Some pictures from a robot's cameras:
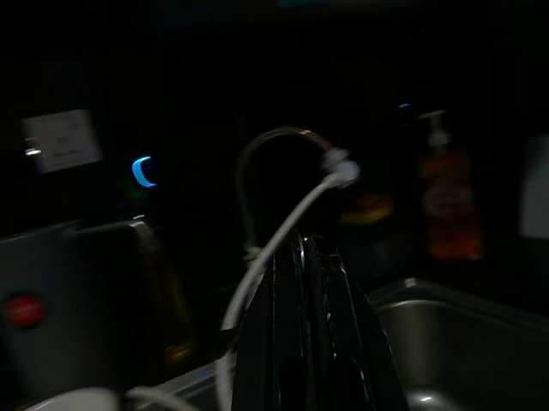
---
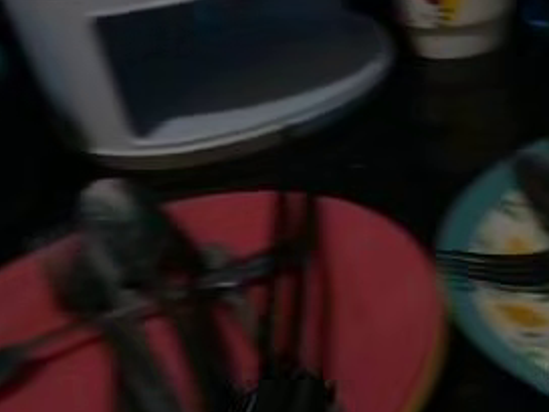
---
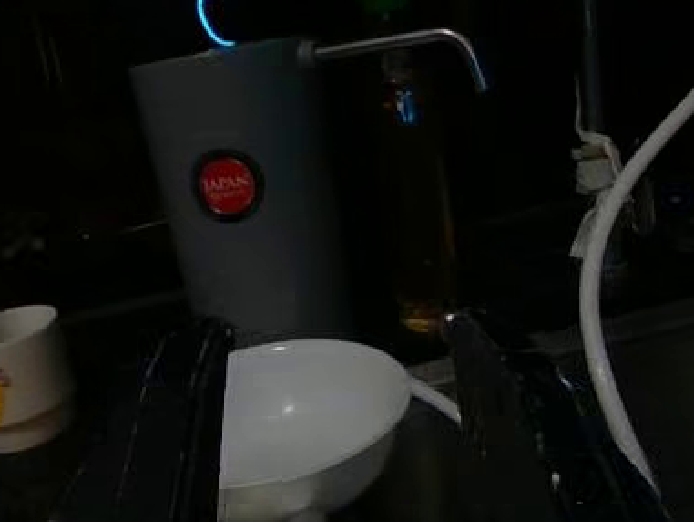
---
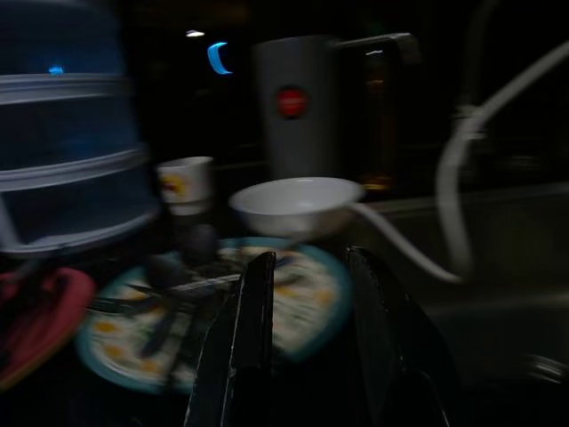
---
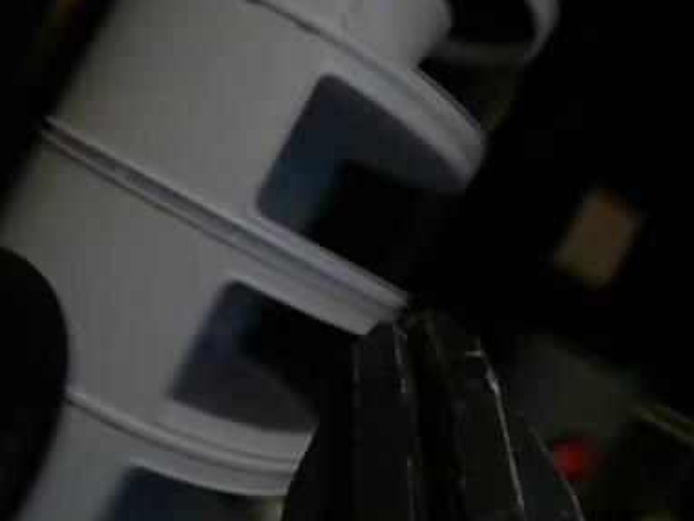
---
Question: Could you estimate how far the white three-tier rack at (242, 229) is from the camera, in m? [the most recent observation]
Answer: Approx. 0.363 meters

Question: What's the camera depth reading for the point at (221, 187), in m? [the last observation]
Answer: Approx. 0.365 meters

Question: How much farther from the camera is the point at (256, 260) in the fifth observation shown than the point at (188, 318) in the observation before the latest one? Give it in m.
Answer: 0.096 meters

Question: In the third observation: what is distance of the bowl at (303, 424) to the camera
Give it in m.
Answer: Approx. 0.451 meters

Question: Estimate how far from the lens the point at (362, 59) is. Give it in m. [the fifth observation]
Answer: Approx. 0.387 meters

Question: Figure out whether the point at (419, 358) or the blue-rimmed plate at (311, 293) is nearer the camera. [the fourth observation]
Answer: The point at (419, 358)

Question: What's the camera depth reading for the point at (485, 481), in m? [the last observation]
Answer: Approx. 0.072 meters

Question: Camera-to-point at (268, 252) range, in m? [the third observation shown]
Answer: Approx. 0.490 meters

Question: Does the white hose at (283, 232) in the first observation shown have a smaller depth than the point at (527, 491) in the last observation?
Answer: No

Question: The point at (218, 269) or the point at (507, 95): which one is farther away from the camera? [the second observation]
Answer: The point at (507, 95)

